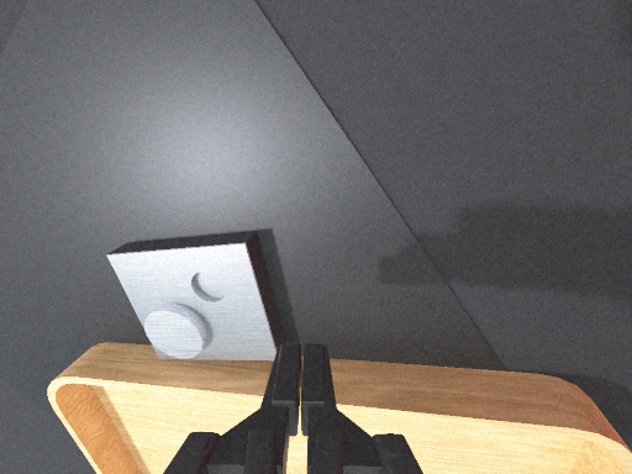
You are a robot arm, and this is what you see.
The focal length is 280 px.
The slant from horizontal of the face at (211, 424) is 0 deg.
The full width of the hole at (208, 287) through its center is 1.9 centimetres.
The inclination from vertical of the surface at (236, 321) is 90 deg.
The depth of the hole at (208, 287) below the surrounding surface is 0.4 centimetres.
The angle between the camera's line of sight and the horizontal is 64 deg.
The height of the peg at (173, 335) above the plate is 0.6 centimetres.
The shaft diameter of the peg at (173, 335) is 3.5 centimetres.
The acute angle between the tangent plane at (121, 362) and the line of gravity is 0 deg.
